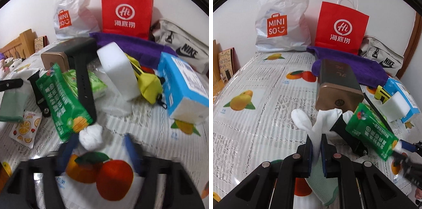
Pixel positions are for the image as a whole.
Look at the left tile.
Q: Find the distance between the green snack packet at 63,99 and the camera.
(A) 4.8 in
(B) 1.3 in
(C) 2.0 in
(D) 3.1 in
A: A
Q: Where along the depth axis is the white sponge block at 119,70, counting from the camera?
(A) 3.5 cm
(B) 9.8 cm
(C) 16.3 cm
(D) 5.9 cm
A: B
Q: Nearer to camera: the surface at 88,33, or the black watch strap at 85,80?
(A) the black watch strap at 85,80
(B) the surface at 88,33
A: A
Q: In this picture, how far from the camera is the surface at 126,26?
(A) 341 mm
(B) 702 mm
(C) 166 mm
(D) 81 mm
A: A
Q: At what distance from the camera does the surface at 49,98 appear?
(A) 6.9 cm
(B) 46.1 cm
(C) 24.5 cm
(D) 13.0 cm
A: D
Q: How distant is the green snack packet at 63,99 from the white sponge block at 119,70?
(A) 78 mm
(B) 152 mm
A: A
